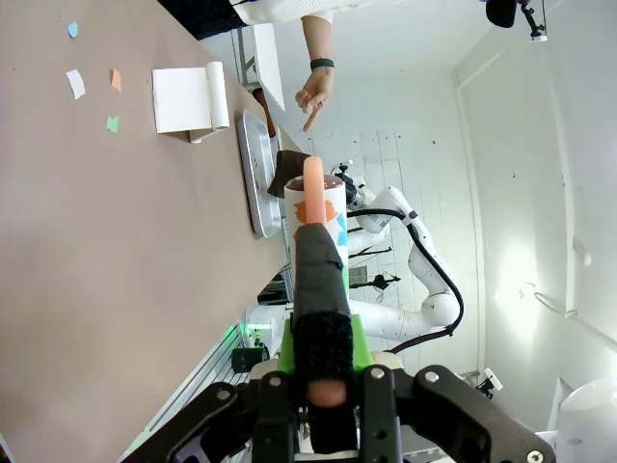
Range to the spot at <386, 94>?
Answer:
12.5 feet.
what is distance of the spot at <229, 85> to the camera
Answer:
2.7 feet.
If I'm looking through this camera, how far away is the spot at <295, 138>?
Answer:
13.1 feet.
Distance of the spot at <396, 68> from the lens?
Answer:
11.8 feet.
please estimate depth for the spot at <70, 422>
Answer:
0.7 feet.
